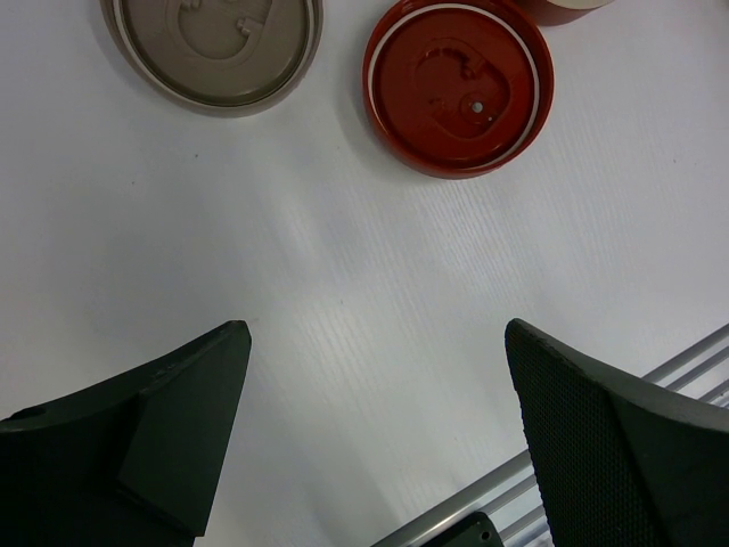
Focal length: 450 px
### From the fingertips, how far forward (along the gripper axis) is the grey lid at (234, 56) (centimetres)? Reply in plain English.
The approach-axis offset between the TCP and the grey lid at (234, 56) is 18 centimetres.

### What's the left-right separation from the fingertips to the red lid at (459, 74) (centimetres)? Reply in plain English.
The side offset from the fingertips to the red lid at (459, 74) works out to 5 centimetres to the right.

### How far must the jaws travel forward to reach the level of the red lid at (459, 74) (centimetres)? Reply in plain English.
Measured along the approach axis, the fingertips are short of the red lid at (459, 74) by 20 centimetres.

### Lateral offset direction of the grey lid at (234, 56) relative to the TCP: left or right? Reply in plain English.
To reach the grey lid at (234, 56), the hand has to go left.

